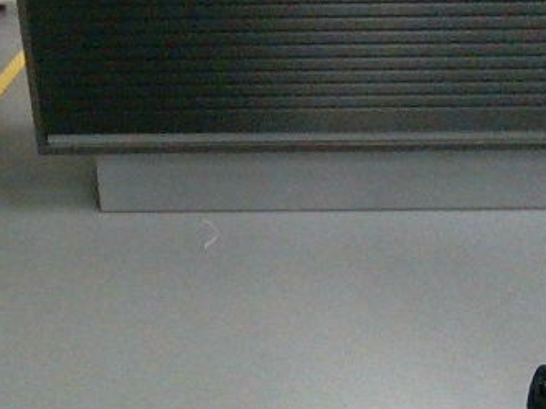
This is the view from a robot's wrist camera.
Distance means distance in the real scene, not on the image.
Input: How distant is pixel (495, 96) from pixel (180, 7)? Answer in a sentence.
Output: The vector from pixel (180, 7) to pixel (495, 96) has a length of 577 mm.
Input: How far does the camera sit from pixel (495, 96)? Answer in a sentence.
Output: The camera depth at pixel (495, 96) is 1242 mm.
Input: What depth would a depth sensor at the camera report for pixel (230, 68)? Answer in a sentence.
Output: The image puts pixel (230, 68) at a depth of 1186 mm.
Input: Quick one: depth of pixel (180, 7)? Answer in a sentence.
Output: The camera sees pixel (180, 7) at a depth of 1137 mm.
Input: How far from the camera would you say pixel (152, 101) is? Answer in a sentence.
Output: The camera depth at pixel (152, 101) is 1205 mm.
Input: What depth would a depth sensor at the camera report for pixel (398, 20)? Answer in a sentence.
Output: The image puts pixel (398, 20) at a depth of 1173 mm.
